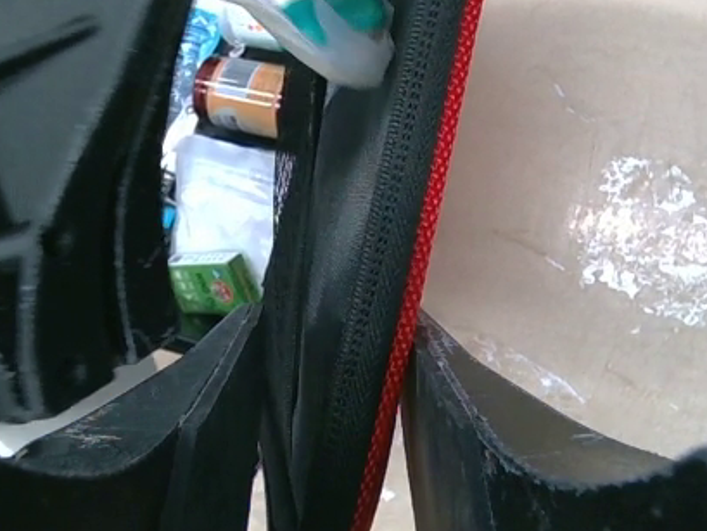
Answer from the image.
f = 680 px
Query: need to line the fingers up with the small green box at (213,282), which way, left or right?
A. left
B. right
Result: A
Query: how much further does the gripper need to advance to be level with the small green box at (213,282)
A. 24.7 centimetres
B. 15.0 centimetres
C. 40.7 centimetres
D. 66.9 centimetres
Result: B
